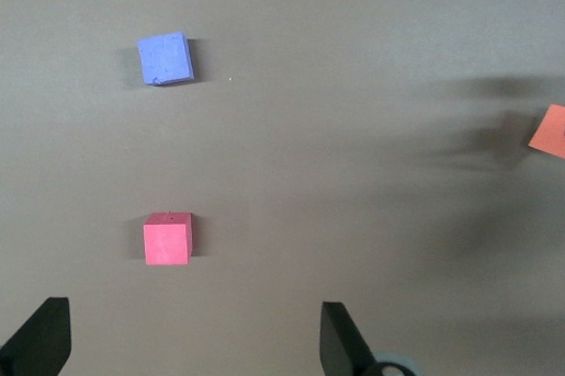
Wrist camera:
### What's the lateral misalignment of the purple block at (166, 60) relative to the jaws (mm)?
left by 65

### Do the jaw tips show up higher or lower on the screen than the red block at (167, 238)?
lower

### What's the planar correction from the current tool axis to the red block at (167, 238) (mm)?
left by 68 / down by 78

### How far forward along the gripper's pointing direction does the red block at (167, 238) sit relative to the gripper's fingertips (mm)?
425

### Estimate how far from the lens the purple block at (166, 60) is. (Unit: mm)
556

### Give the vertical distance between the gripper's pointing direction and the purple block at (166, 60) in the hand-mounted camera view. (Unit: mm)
up by 163

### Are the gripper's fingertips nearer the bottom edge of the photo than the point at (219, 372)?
no

